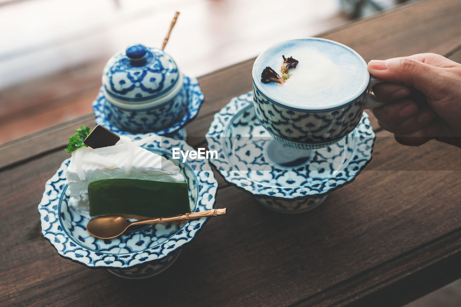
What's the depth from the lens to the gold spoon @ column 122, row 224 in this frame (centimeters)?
40.5
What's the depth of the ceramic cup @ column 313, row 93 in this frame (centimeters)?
36.8
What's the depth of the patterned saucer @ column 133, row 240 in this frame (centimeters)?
40.3
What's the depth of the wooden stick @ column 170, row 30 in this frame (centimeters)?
50.4
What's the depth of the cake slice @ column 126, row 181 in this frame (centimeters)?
39.6
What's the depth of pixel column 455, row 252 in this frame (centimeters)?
41.0
